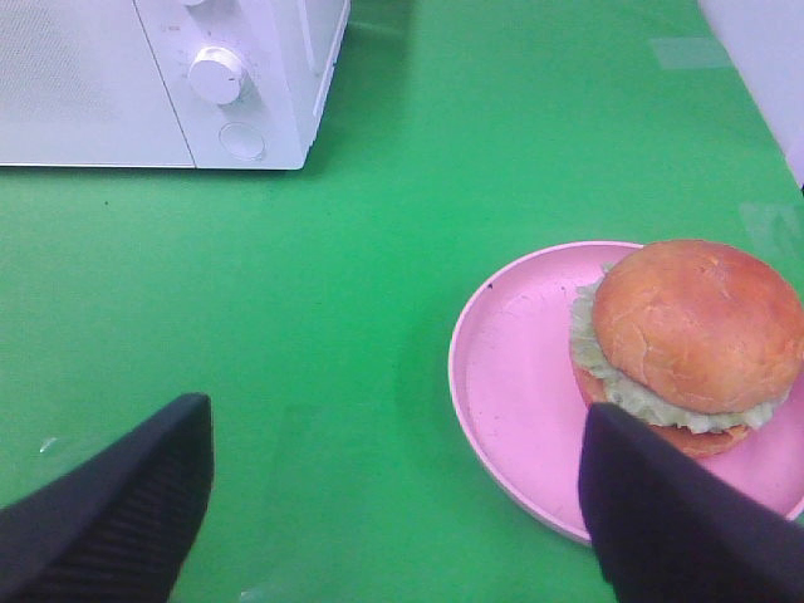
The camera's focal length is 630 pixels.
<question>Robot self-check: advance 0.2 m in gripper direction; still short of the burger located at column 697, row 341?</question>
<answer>No.</answer>
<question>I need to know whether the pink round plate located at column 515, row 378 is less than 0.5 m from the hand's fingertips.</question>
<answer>Yes.</answer>
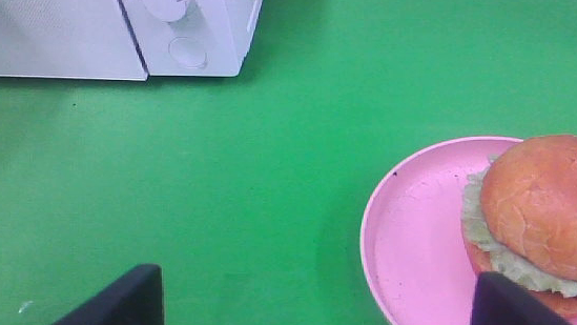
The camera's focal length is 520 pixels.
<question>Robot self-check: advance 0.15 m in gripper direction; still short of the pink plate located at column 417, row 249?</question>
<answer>Yes.</answer>
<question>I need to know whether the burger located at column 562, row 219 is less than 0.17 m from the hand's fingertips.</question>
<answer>No.</answer>
